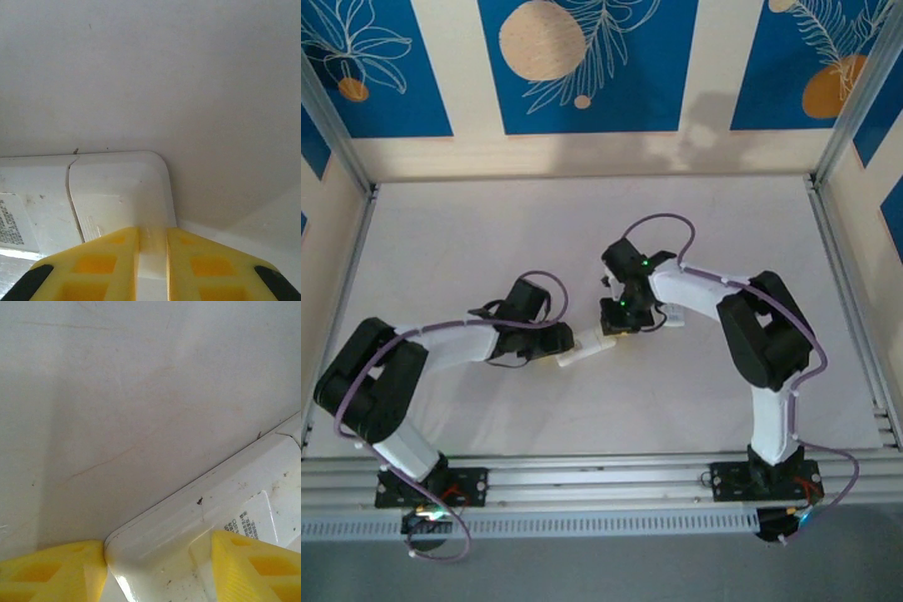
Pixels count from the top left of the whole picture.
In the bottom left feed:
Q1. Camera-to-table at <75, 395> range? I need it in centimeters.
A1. 7.6

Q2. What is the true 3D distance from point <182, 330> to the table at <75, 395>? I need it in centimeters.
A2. 4.5

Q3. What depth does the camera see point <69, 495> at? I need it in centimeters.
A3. 8.0

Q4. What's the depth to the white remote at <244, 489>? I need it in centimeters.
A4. 9.4

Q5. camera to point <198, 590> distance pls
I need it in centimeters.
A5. 9.0

